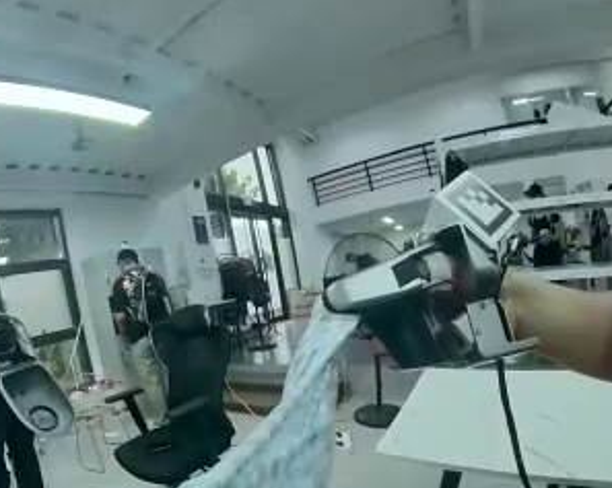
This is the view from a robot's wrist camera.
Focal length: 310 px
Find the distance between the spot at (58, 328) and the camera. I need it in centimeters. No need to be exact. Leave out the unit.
258
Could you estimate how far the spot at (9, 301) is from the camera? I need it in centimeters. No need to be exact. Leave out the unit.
216
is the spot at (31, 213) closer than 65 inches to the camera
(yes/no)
no
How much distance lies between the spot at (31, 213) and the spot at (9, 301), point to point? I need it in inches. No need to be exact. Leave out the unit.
43
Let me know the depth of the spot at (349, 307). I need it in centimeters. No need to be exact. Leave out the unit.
27
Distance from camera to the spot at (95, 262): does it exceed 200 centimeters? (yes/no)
yes
